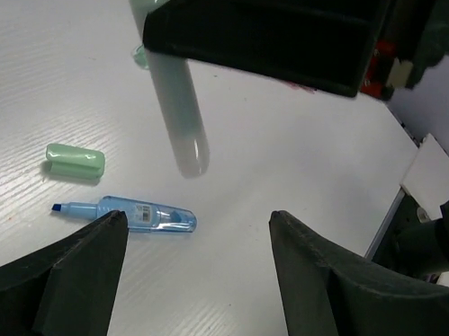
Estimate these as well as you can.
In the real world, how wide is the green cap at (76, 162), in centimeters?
Close to 2.2 centimeters.
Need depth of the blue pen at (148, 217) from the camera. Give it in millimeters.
It's roughly 284 millimeters from the lens.
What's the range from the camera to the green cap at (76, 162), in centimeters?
I'd estimate 26.9 centimeters.
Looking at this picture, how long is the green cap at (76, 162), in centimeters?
close to 4.2 centimeters
